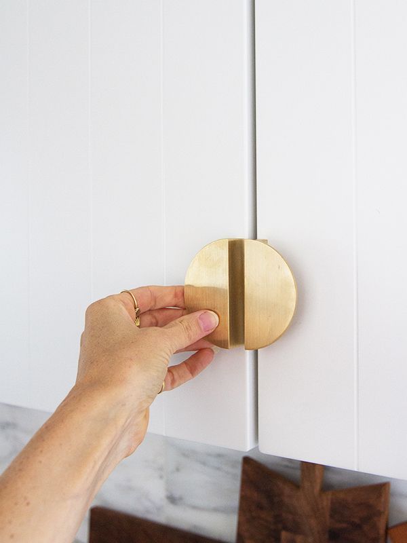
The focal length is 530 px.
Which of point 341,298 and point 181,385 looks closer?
point 341,298

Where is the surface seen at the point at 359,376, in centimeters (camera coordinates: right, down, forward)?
(14, 10, 49)

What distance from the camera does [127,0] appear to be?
0.62m

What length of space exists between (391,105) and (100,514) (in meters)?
0.92

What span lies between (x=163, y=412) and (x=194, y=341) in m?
0.13

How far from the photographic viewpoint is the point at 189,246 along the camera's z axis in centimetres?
58

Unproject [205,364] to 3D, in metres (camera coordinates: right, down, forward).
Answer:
(0.00, 0.10, 0.56)

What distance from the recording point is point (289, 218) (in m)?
0.52

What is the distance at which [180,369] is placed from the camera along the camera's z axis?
0.57 metres

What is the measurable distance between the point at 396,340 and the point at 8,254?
53 cm

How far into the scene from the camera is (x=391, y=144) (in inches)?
18.4

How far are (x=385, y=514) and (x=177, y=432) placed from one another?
0.35 metres

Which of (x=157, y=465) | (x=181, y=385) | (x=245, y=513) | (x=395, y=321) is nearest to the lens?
(x=395, y=321)

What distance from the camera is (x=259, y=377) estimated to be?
1.79ft

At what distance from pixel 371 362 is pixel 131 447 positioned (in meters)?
0.26

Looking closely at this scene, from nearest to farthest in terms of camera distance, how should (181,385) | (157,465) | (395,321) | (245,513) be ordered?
1. (395,321)
2. (181,385)
3. (245,513)
4. (157,465)

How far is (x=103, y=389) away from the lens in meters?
0.47

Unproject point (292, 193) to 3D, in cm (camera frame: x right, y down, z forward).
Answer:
(9, -8, 51)

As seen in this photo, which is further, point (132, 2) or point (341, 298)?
point (132, 2)

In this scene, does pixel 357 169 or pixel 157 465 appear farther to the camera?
pixel 157 465

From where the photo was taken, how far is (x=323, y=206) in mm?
498

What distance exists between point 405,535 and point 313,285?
0.43 m

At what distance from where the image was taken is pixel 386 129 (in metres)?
0.47
